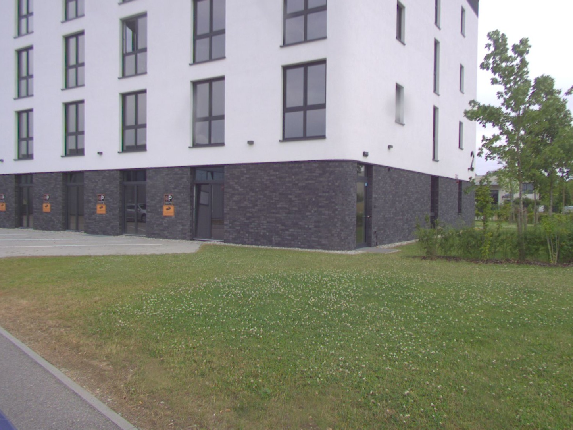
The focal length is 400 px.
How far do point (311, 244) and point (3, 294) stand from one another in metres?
8.37

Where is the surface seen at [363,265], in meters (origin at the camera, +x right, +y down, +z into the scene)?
(1.82, 1.17, 9.34)

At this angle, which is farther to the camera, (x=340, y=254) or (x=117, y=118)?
(x=117, y=118)

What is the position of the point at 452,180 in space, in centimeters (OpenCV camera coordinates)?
(904, -182, 2123)

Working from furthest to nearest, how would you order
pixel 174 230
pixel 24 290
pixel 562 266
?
pixel 174 230 > pixel 562 266 > pixel 24 290

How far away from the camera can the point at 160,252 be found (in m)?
12.7

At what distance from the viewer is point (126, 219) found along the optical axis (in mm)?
17984

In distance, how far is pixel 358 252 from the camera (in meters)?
12.7

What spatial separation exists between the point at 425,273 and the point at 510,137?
614 centimetres

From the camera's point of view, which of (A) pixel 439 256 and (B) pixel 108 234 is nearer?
(A) pixel 439 256

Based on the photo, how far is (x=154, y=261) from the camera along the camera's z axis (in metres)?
10.4

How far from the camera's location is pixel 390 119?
48.8ft

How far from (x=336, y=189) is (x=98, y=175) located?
11.7 m

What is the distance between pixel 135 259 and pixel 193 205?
5246mm

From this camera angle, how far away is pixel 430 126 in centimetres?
1834

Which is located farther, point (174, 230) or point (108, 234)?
point (108, 234)

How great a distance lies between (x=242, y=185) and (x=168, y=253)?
12.0ft

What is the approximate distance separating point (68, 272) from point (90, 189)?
10.7 metres

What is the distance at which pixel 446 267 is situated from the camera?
349 inches

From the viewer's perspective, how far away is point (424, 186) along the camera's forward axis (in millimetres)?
17833

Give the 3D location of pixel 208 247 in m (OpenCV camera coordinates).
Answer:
(-2.69, 1.09, 13.72)

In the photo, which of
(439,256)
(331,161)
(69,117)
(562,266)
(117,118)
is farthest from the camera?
(69,117)

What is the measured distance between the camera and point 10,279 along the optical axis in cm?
830
